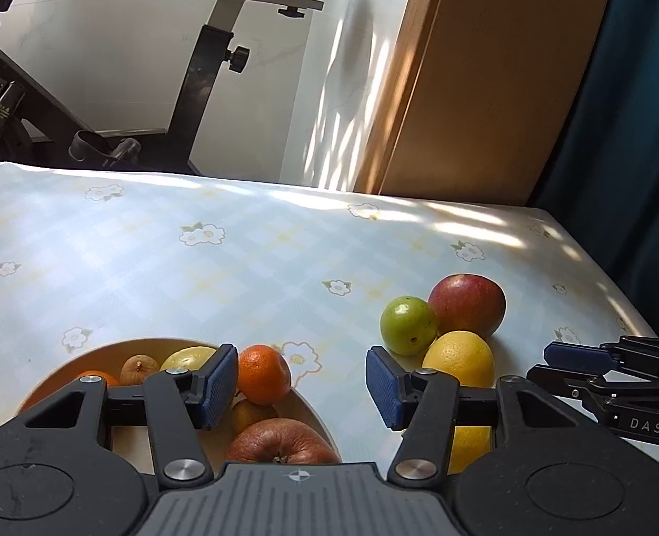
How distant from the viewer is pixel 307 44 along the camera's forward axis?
922mm

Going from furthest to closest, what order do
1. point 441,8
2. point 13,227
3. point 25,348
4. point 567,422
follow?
point 441,8 → point 13,227 → point 25,348 → point 567,422

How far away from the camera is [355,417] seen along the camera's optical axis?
10.19 inches

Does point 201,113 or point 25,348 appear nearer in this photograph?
point 25,348

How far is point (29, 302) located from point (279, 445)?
0.236m

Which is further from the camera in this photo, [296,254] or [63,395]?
[296,254]

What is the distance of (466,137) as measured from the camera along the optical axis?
533mm

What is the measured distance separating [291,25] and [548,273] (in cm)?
86.8

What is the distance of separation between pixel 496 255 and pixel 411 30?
1.018 feet

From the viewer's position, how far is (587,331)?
396 millimetres

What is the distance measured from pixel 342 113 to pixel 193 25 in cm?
50.6

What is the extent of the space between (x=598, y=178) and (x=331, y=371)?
611 mm

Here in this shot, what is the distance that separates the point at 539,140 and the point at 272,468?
26.47 inches

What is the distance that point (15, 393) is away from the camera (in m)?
0.188

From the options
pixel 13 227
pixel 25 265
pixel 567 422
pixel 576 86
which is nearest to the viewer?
pixel 567 422

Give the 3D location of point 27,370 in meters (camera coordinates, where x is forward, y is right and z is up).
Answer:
(0.204, -0.207, -0.073)

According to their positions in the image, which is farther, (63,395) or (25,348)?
(25,348)

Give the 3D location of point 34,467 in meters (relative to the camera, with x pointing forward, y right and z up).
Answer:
(0.049, -0.053, -0.037)

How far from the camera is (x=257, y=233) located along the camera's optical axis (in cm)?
39.0

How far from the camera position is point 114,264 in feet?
1.004

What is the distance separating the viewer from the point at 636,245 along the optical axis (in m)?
0.520

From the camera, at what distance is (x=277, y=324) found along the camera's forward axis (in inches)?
12.04

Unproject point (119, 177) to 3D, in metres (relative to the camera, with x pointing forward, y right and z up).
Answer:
(0.412, -0.250, 0.108)
